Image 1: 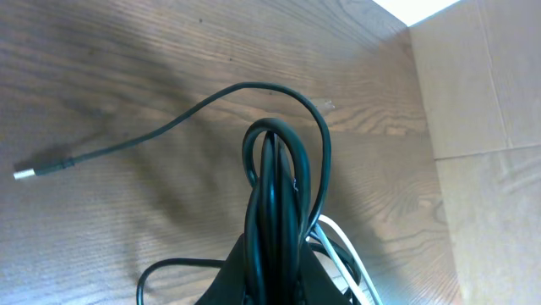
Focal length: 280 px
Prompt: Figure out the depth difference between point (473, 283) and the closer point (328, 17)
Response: 20.0 centimeters

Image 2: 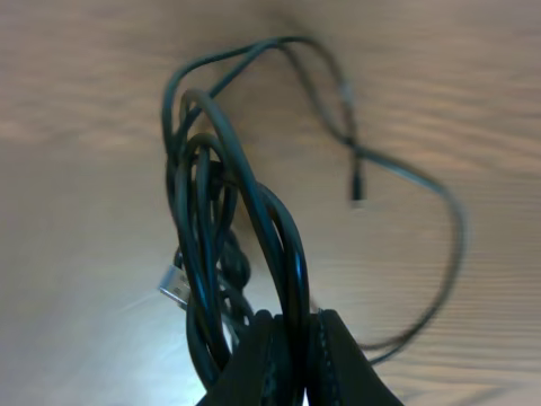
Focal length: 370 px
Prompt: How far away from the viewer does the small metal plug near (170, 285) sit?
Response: 26.9 centimeters

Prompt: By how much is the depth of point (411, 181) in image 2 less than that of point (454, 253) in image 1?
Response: 48.0 centimeters

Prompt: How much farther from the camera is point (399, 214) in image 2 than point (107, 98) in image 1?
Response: 4.0 centimeters

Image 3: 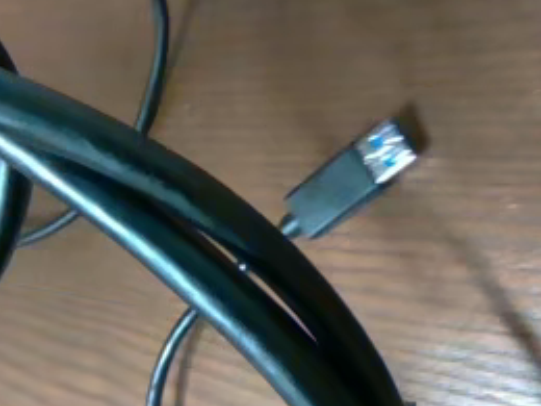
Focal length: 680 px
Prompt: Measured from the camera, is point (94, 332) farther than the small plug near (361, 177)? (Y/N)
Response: Y

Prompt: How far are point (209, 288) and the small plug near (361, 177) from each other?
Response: 11.6 centimeters

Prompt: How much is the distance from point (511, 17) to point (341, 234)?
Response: 7.1 centimeters

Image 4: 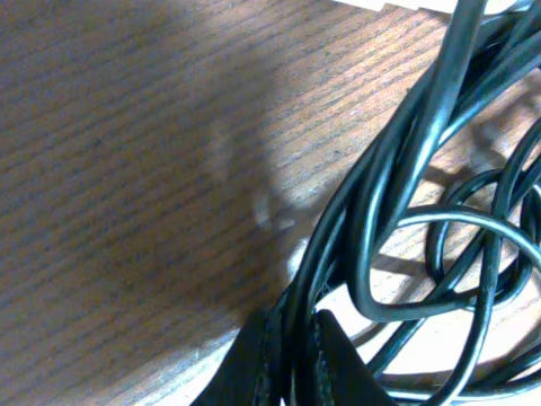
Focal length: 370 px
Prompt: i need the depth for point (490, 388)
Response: 12.6 centimeters

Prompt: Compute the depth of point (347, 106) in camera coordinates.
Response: 10.3 centimeters

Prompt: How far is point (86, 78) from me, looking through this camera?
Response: 8.6 centimeters

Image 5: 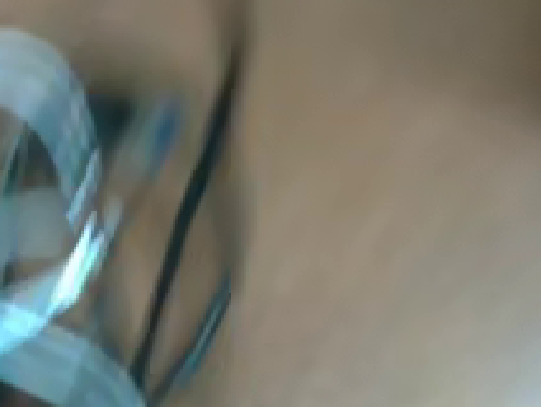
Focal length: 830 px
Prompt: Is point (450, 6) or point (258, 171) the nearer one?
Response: point (450, 6)

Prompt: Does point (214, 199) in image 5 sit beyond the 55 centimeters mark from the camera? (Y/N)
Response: N

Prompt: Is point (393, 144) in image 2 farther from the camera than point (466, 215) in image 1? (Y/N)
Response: N

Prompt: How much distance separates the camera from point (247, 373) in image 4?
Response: 6.4 centimeters

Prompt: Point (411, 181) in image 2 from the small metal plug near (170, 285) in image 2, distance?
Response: 20.2 centimeters

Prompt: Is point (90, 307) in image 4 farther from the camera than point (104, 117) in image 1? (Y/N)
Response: N

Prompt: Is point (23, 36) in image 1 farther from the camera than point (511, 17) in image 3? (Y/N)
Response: Y

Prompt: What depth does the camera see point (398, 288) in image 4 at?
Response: 11.5 centimeters

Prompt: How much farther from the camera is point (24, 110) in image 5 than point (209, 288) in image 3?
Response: 21.1 centimeters

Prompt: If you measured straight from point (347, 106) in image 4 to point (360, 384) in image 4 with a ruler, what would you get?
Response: 7.3 centimeters

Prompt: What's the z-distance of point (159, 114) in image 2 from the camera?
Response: 27.5 centimeters

